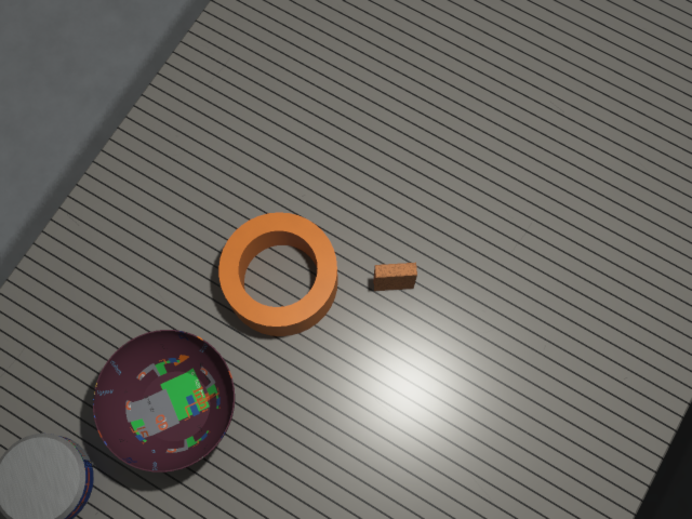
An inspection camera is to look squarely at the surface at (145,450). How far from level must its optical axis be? 37°
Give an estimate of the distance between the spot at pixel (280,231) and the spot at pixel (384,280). 4.4 inches
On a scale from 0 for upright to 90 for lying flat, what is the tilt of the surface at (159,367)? 43°
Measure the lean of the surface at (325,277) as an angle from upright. 90°
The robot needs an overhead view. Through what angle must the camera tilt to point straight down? 16°
